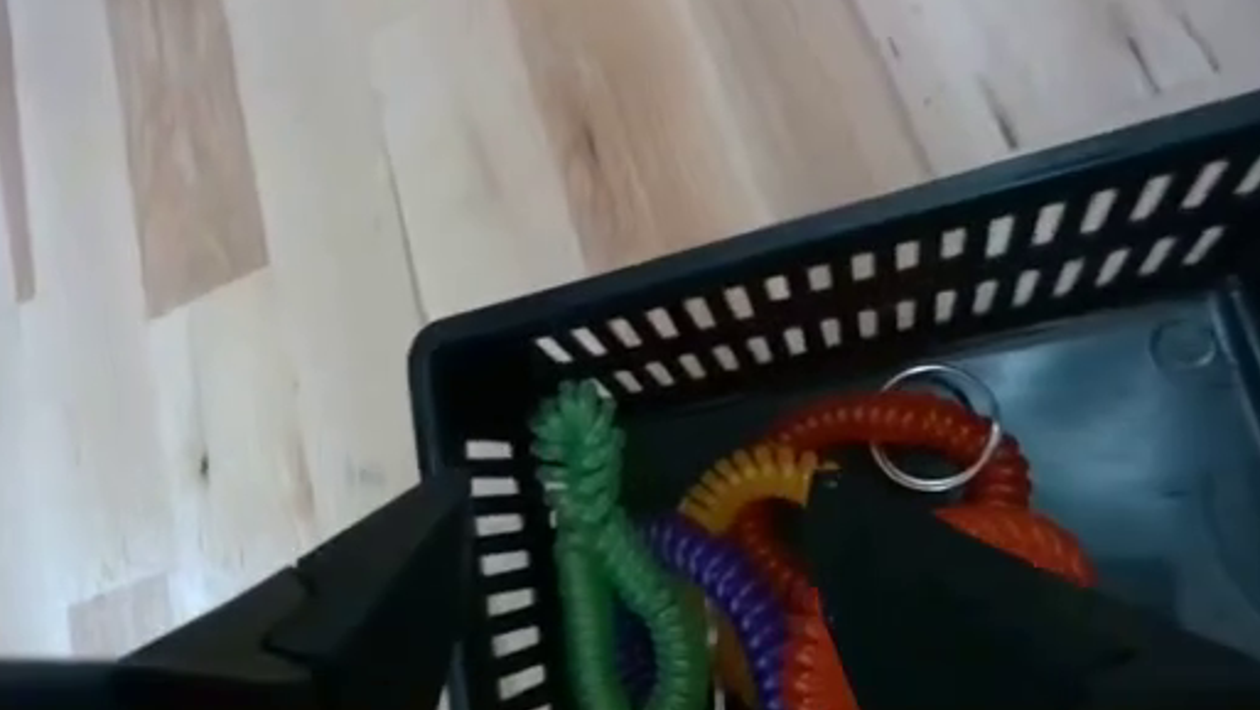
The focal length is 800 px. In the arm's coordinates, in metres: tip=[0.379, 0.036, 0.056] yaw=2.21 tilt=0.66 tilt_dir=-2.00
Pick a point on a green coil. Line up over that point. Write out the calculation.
Green coil: at (600, 563)
Spot straight below the gripper: (709, 511)
Gap right in the image ~ -0.017 m
Gap up in the image ~ -0.010 m
Image right, in the arm's axes = (cos(yaw), sin(yaw)) = (cos(2.21), sin(2.21)) = (-0.597, 0.803)
Image up, in the arm's axes = (-sin(yaw), cos(yaw)) = (-0.803, -0.597)
Move = gap right * image right + gap up * image up = -0.017 * (-0.597, 0.803) + (-0.010) * (-0.803, -0.597) = (0.018, -0.008) m
New position = tip + move = (0.379, 0.036) + (0.018, -0.008) = (0.397, 0.028) m
Length of the move = sqrt(0.018**2 + (-0.008)**2) = 0.01970 m
Lined up before moving (within 0.02 m)? 0.01970 < 0.02, so yes
